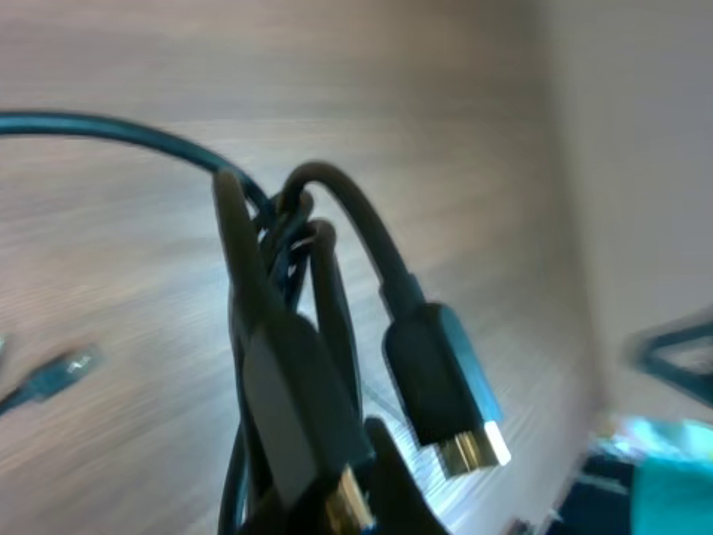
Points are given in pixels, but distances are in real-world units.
Straight-line distance, point (447, 390) to point (484, 116): 55.7 cm.
Point (484, 116) sits 58.0 cm from the camera.
Measured point to point, point (483, 474) and point (557, 103) are 57.1 cm apart.
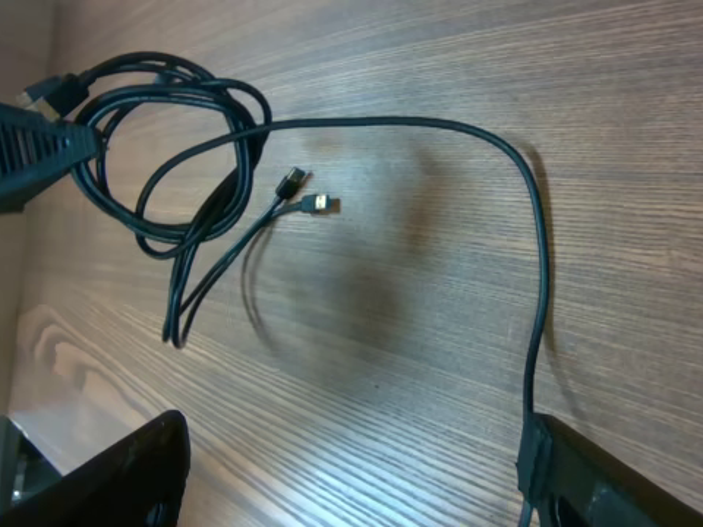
Straight-line distance, point (341, 185) to point (700, 287): 25.6 cm.
Point (341, 185) sits 39.5 cm from the camera.
Measured point to point, point (545, 234) and point (177, 365) are 42.4 cm apart.
